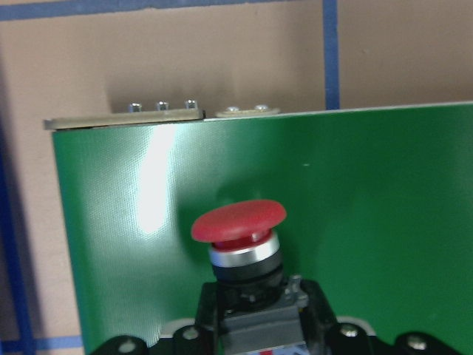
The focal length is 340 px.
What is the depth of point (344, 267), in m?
0.19
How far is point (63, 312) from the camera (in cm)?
25.9
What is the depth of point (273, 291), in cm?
14.1
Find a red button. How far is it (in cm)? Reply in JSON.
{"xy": [247, 221], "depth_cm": 14.3}
